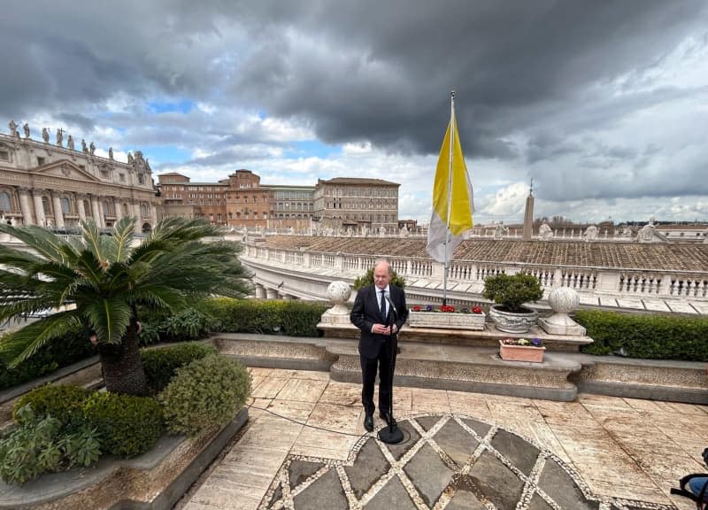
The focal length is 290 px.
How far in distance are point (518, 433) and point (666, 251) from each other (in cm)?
2033

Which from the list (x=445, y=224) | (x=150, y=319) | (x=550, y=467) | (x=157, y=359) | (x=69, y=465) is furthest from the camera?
(x=445, y=224)

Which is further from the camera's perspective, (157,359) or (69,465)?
(157,359)

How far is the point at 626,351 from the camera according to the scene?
5254mm

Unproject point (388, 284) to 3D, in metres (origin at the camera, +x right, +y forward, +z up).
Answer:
(0.49, 4.09, -0.42)

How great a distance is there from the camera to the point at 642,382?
500 centimetres

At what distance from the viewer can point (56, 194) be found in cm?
6066

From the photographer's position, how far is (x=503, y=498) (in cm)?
307

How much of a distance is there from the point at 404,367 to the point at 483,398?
140 centimetres

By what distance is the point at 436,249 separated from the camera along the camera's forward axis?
7.16 metres

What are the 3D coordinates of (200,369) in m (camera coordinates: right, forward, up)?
(-1.91, 3.57, -1.42)

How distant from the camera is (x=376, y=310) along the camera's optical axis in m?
3.98

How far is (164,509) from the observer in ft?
9.61

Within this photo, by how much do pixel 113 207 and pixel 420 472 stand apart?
9641cm

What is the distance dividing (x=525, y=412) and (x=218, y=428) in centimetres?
457

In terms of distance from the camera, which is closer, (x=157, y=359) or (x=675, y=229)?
(x=157, y=359)

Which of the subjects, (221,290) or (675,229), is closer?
(221,290)

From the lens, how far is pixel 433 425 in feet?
13.9

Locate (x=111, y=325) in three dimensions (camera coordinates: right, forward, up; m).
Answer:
(-2.38, 2.83, -0.69)

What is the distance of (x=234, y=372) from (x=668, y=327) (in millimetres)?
7194

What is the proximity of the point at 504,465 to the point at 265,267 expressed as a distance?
15677mm

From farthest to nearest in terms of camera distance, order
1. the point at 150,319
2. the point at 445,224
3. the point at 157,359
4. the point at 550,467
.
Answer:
the point at 445,224
the point at 150,319
the point at 157,359
the point at 550,467

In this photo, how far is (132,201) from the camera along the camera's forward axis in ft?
262
